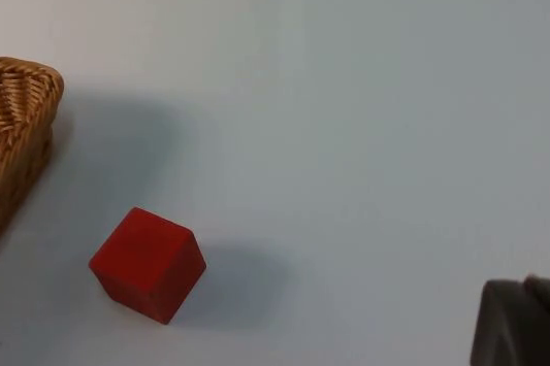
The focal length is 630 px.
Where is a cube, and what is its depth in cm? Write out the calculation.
Position in the image: (149, 262)
Endpoints: (109, 237), (190, 290)
Span in the image = sqrt((190 - 109)^2 + (290 - 237)^2) = 97 px
Actual span ≈ 6.5 cm
Distance = focal length * actual span / span in the image = 630 * 6.5 / 97 = 42.2 cm
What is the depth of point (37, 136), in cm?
48.9
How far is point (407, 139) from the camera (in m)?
0.497
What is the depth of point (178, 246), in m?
0.397
